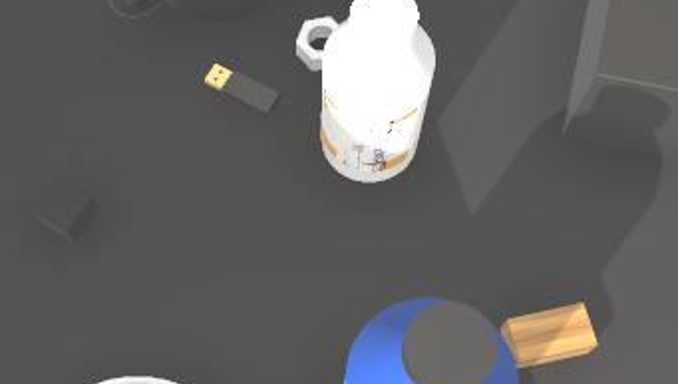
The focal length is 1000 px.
The estimated depth of the nut at x=311, y=34 from the camera is 586 mm.
The range from the camera to the box at x=659, y=18 is 519 mm.
The plug at x=243, y=90 lies at roughly 573 mm from the camera.
Between the spot at x=382, y=110 and the spot at x=213, y=96, the object deeper in the scene is the spot at x=213, y=96.
